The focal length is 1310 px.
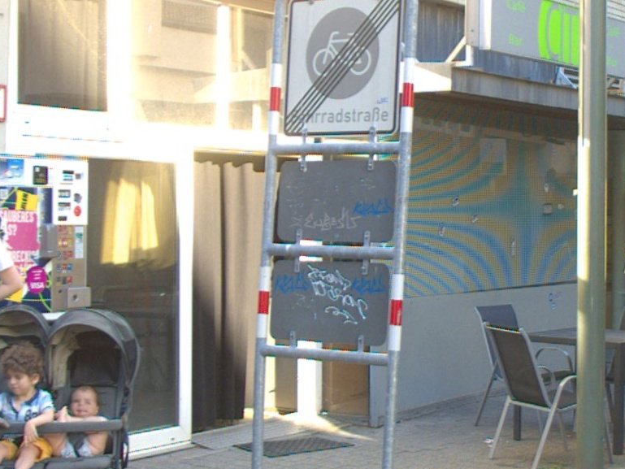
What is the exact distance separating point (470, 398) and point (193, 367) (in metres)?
2.98

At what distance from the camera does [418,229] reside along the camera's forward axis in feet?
34.4

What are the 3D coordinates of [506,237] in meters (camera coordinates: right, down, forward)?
(1.76, 0.03, 11.77)

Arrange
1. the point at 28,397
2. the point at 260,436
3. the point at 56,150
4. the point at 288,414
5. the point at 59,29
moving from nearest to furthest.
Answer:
1. the point at 28,397
2. the point at 56,150
3. the point at 260,436
4. the point at 288,414
5. the point at 59,29

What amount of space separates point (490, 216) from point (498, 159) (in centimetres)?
50

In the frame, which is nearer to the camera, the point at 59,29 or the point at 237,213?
the point at 237,213

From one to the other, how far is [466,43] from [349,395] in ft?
8.95

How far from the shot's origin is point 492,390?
10049mm

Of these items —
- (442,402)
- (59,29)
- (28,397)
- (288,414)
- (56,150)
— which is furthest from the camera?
(59,29)

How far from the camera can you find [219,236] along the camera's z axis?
9.61m

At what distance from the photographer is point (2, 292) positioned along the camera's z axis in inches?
281

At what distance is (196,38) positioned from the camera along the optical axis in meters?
26.7

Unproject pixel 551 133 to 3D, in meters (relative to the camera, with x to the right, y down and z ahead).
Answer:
(2.31, -0.93, 12.57)

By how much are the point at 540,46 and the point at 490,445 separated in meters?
3.23

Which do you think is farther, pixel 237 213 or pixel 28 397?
pixel 237 213

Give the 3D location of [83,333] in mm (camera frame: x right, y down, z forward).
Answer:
(-1123, 465, 6600)

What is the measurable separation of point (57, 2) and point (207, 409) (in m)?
2.94

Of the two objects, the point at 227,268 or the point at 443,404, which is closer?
the point at 227,268

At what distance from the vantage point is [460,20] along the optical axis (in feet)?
36.2

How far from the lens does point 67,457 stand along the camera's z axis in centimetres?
624

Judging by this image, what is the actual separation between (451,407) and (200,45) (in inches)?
662

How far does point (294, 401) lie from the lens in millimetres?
10478

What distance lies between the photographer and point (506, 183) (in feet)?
38.5
